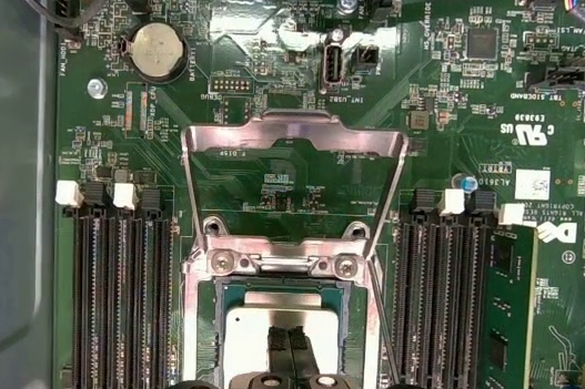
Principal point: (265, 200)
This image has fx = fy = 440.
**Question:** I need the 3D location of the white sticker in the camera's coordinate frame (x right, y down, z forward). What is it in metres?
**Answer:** 0.105, -0.006, 0.169

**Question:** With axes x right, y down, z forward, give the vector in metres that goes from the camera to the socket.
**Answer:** -0.016, 0.046, 0.167

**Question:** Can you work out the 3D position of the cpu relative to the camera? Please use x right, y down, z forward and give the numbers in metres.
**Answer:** -0.007, 0.051, 0.162

